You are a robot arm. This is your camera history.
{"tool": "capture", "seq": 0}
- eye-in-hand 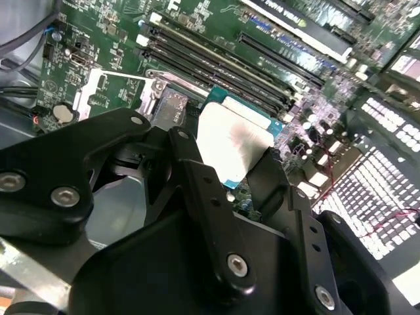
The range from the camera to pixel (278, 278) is seven centimetres.
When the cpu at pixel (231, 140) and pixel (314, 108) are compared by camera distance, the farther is pixel (314, 108).
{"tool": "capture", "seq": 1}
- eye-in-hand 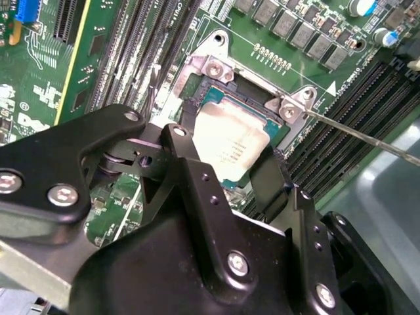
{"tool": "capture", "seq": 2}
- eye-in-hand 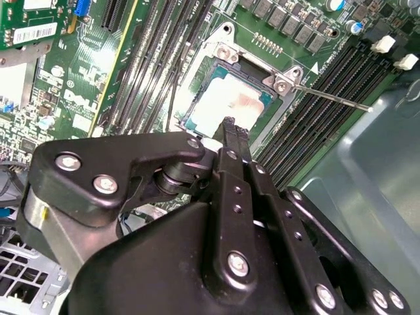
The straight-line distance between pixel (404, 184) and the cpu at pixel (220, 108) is twelve centimetres.
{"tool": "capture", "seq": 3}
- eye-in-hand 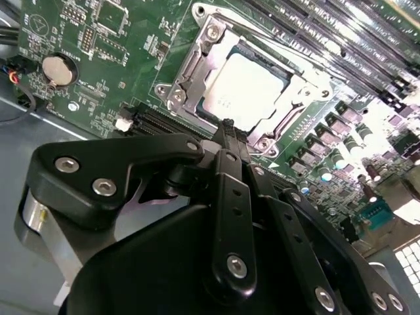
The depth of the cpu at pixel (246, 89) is seventeen centimetres.
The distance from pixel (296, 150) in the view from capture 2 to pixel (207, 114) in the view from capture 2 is eight centimetres.
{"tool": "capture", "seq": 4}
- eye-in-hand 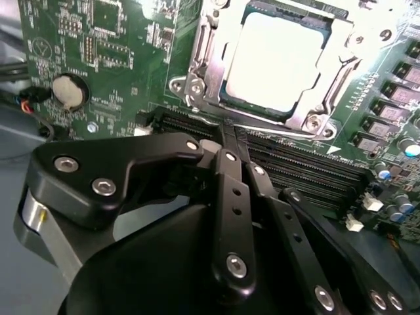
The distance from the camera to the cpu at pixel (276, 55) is thirteen centimetres.
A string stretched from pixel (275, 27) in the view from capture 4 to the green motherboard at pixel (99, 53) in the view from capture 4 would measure ten centimetres.
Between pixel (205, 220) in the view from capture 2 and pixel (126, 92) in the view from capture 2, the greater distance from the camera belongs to pixel (126, 92) in the view from capture 2.
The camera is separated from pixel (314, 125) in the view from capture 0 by twenty-seven centimetres.
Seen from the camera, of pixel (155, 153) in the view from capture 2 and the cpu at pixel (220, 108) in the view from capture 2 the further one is the cpu at pixel (220, 108) in the view from capture 2.
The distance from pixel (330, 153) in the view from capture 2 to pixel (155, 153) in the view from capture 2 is seventeen centimetres.
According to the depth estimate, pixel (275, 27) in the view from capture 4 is twelve centimetres from the camera.
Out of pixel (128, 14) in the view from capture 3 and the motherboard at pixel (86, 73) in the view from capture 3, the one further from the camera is the motherboard at pixel (86, 73) in the view from capture 3.
